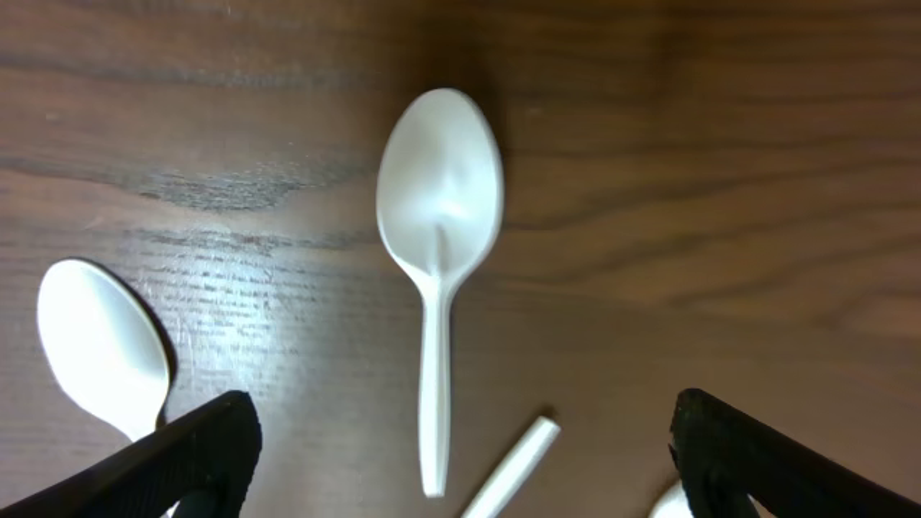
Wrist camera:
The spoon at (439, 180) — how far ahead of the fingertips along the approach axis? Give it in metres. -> approx. 0.065 metres
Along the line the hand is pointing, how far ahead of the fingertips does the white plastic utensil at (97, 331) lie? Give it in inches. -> approx. 2.3 inches
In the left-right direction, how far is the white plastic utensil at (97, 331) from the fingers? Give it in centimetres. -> left: 12.1 centimetres
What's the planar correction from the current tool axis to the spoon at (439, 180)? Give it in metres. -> left: 0.005 metres, up: 0.034 metres
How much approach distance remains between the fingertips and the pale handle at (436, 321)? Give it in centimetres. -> approx. 7.1 centimetres
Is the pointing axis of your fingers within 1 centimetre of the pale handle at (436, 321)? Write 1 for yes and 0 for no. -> 0
